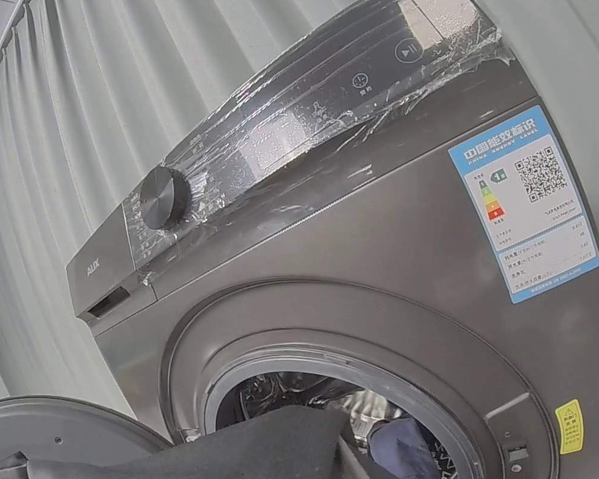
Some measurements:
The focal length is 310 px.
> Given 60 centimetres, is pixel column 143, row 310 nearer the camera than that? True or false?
true
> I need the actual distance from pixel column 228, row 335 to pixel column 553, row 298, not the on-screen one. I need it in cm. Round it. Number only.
28
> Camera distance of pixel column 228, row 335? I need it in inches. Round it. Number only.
12
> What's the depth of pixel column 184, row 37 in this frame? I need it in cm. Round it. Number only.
87
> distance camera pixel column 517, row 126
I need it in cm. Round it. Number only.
16
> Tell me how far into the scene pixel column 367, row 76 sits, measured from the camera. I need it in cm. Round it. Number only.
19
